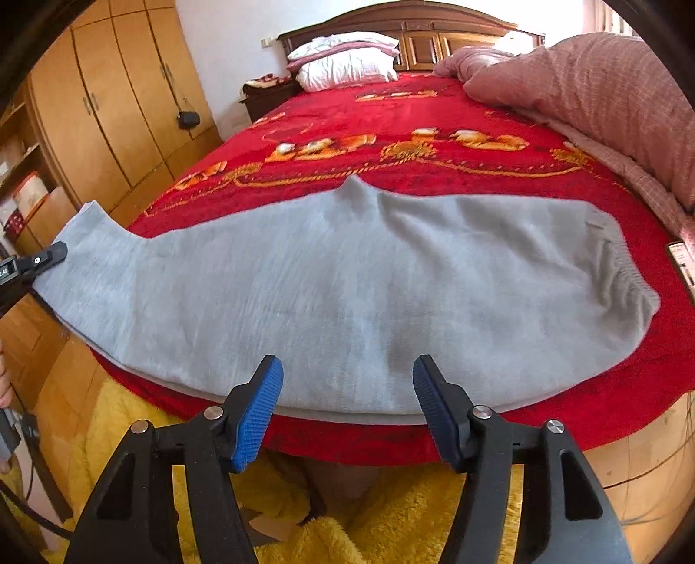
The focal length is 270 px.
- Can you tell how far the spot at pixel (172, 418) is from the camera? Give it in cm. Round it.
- Maybe 21 centimeters.
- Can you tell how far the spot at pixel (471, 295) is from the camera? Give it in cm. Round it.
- Maybe 17 centimeters.
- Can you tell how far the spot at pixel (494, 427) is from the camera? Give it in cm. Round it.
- Maybe 6 centimeters.
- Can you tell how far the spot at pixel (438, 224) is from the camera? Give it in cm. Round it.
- Maybe 21 centimeters.
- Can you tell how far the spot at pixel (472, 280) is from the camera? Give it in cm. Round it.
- Maybe 17 centimeters.
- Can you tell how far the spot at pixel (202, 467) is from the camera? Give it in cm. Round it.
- Maybe 5 centimeters.
